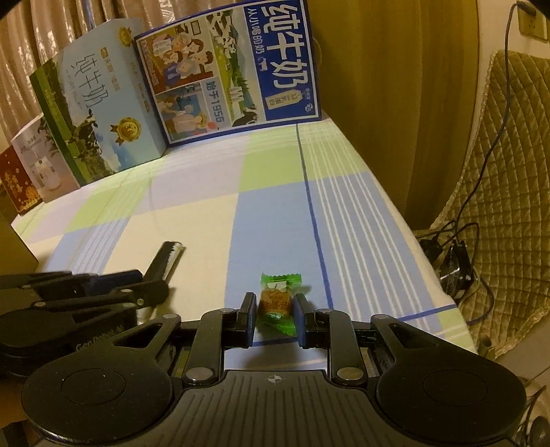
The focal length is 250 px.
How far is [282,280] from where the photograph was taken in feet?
0.511

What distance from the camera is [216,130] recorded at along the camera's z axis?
1.363 ft

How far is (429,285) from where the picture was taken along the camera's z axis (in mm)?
164

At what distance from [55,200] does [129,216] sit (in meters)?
0.330

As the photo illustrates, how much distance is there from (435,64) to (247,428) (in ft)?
2.261

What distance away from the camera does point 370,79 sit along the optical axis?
0.440 m

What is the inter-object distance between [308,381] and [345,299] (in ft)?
0.407

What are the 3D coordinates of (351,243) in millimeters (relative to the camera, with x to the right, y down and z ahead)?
(64, 4, 207)

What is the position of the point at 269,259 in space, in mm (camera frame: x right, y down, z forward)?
(-4, 17, 211)

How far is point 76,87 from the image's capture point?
27.9 centimetres

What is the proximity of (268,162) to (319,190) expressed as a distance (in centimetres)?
9.5

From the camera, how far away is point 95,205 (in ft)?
1.126

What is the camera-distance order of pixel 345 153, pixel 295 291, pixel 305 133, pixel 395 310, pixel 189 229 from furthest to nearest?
1. pixel 305 133
2. pixel 345 153
3. pixel 189 229
4. pixel 295 291
5. pixel 395 310

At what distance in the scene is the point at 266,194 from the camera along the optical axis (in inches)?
10.81

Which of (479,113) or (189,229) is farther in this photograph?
(479,113)

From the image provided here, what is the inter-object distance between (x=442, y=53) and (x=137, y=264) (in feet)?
2.360

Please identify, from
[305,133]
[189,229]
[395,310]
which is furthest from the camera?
[305,133]

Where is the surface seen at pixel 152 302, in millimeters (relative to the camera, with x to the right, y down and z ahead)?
(-95, 50, 182)

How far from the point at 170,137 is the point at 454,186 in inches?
31.18

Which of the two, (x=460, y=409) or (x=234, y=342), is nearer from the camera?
(x=460, y=409)

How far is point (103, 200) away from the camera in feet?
1.143

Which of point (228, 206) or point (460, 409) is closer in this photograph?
point (460, 409)

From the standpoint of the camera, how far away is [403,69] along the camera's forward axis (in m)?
0.422
